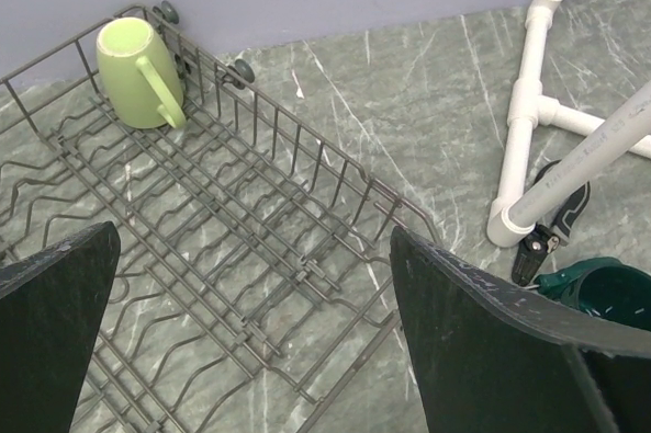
the dark teal mug at [620, 294] separation from fingertips (inches): 16.9
sideways move to the pale green mug at [136, 75] (inches; positive means right): -5.3
the pale green mug at [136, 75] axial distance ahead of gripper (inches): 12.0
